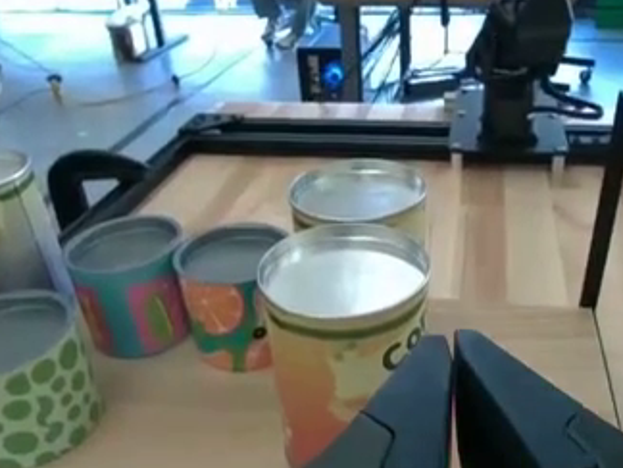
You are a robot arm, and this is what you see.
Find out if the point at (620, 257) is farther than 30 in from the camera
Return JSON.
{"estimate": false}
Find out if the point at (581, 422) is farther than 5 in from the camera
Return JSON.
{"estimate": false}
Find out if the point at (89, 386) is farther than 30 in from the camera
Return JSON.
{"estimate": false}
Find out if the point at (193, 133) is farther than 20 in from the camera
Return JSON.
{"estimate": true}
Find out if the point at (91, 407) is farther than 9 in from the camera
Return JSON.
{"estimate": true}
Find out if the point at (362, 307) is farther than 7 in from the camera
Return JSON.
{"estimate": true}
